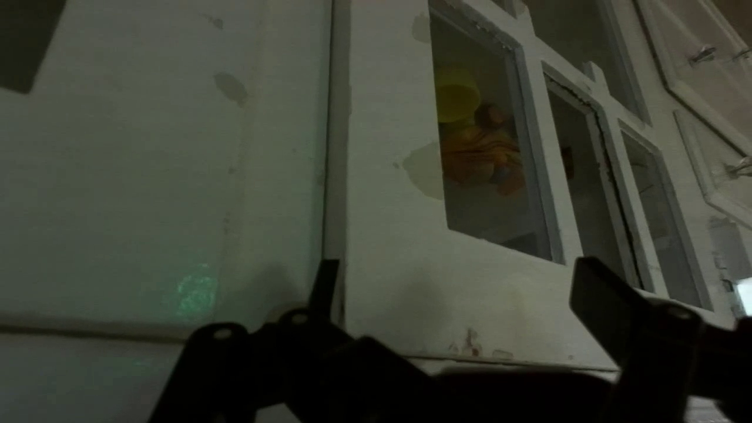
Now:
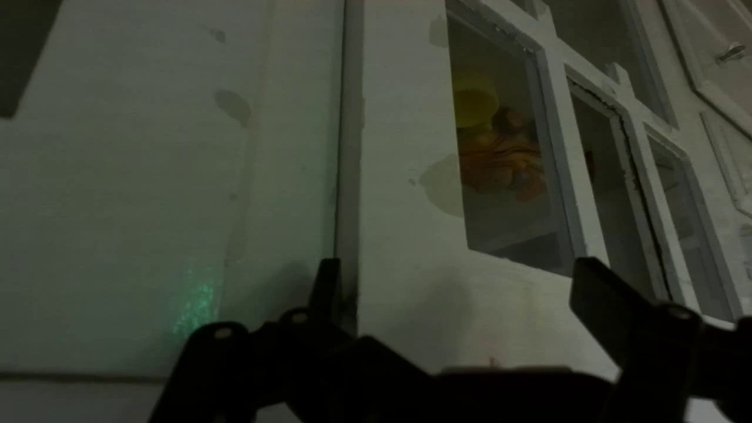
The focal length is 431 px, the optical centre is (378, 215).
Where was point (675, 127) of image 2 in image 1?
[649, 123]
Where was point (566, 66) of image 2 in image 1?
[543, 63]
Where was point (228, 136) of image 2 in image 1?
[225, 117]
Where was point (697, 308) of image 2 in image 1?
[665, 292]
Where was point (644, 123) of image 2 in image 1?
[618, 119]
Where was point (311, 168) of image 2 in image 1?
[301, 151]
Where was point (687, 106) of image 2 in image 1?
[660, 104]
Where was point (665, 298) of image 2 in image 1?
[637, 285]
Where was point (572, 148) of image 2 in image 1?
[548, 139]
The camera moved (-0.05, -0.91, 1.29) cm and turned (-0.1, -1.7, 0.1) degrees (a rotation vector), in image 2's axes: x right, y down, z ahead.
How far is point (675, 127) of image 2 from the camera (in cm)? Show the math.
Same point in image 1: (649, 123)
Lens distortion: small
Corrected for the turn = (649, 123) rotated by (0.1, 1.7, -0.1) degrees = (667, 120)
Parallax in x = 667 - 675 = -8 px, too small to triangulate
Depth ≈ 45.9 cm
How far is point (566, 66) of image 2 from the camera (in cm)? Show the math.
Same point in image 1: (543, 63)
Lens distortion: small
Corrected for the turn = (543, 63) rotated by (0.1, 1.7, -0.1) degrees = (558, 60)
Parallax in x = 558 - 566 = -8 px, too small to triangulate
Depth ≈ 33.3 cm
